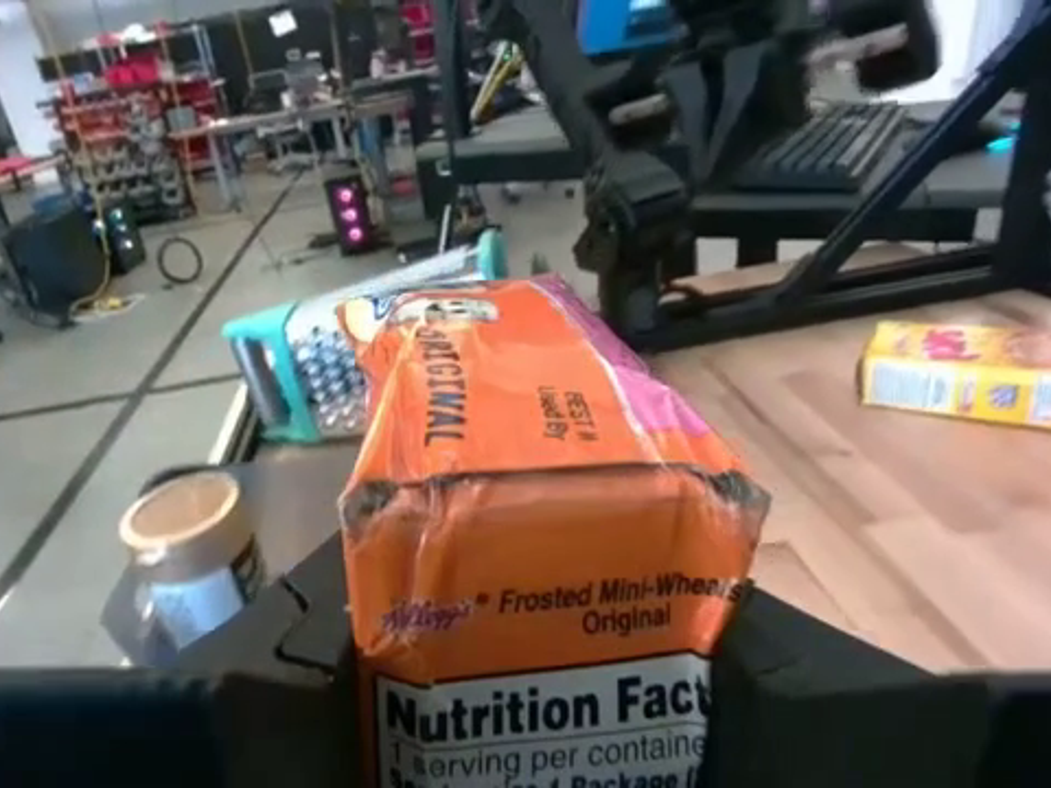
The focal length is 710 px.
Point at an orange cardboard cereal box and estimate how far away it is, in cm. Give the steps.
Location: (539, 546)
Edge pixels: (342, 534), (760, 534)
Apparent size = 760 − 342 = 418 px
True size ≈ 3.9 cm
Distance from the camera = focal length × true size ÷ apparent size = 710 × 3.9 ÷ 418 = 6.6 cm
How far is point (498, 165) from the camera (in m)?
1.042
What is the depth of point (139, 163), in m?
5.080
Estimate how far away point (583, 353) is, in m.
0.087
